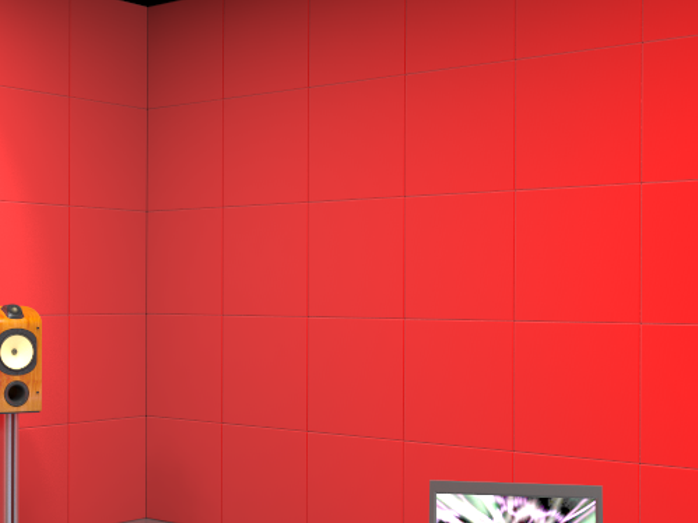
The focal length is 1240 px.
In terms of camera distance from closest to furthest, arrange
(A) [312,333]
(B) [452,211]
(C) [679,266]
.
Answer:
1. (C) [679,266]
2. (B) [452,211]
3. (A) [312,333]

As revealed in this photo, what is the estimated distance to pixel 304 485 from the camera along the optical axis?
5396mm

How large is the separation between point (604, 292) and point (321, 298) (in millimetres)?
1294

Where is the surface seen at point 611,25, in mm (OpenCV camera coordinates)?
(943, -849, 4614)

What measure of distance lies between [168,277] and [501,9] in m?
2.06

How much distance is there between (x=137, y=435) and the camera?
234 inches

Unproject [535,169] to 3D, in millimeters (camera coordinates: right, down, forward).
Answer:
(698, -344, 4781)

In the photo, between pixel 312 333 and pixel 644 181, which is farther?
pixel 312 333

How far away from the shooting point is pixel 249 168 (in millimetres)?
5622

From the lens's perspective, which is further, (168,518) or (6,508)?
(168,518)

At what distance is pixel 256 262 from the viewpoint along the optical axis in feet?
18.3

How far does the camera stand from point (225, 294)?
569 centimetres

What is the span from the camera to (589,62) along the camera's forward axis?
183 inches

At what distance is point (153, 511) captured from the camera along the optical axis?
594 centimetres

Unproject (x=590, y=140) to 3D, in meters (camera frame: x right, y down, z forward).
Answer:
(0.88, -0.44, 4.65)

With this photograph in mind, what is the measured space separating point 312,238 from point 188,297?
0.79 metres

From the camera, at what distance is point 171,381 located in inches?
232

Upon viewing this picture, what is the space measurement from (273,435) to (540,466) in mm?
1303

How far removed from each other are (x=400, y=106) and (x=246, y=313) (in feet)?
3.92

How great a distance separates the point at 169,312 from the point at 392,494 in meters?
1.48

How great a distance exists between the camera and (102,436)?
575 centimetres

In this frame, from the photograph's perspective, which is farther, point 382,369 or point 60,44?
point 60,44

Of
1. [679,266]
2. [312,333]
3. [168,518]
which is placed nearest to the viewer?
[679,266]
